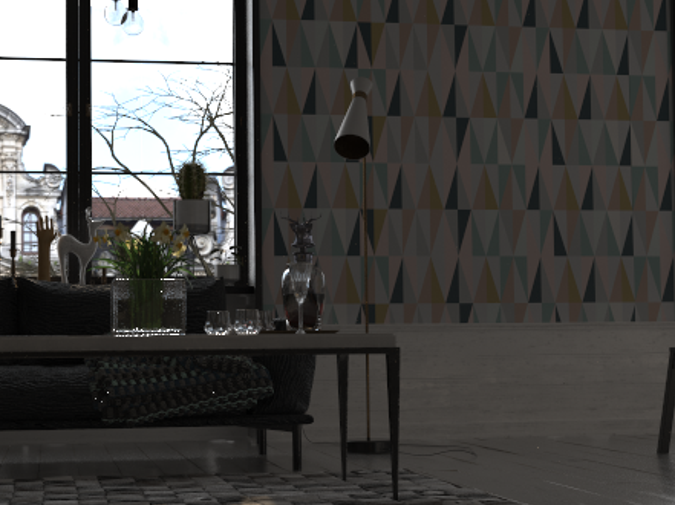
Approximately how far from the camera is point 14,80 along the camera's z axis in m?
37.1

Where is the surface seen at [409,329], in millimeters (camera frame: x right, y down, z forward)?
(370, 401, 7018)

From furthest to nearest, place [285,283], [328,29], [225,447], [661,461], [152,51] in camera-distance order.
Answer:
[152,51]
[328,29]
[225,447]
[661,461]
[285,283]

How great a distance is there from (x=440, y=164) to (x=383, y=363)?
1086 millimetres

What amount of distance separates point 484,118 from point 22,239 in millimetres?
31127

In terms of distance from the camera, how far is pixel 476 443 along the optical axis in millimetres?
6604

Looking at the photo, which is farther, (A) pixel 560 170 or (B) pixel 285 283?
(A) pixel 560 170

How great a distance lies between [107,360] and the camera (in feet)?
16.9

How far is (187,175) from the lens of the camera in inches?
269

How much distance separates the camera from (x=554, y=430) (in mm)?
7143

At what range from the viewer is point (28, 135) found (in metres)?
37.1

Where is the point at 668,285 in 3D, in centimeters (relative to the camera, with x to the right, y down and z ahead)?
(177, 18, 735)

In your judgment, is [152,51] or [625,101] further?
[152,51]

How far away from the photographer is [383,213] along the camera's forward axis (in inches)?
278

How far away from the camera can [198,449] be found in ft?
21.0

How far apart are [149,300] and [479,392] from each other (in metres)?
3.31

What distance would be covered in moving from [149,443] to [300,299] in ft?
9.48

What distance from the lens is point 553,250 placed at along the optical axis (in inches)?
285

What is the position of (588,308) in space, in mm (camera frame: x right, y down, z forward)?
(1331, 298, 7252)

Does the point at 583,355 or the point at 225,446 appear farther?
the point at 583,355

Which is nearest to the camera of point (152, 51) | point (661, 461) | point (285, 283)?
point (285, 283)

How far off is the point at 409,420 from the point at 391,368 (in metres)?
3.09

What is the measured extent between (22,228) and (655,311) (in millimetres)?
31348
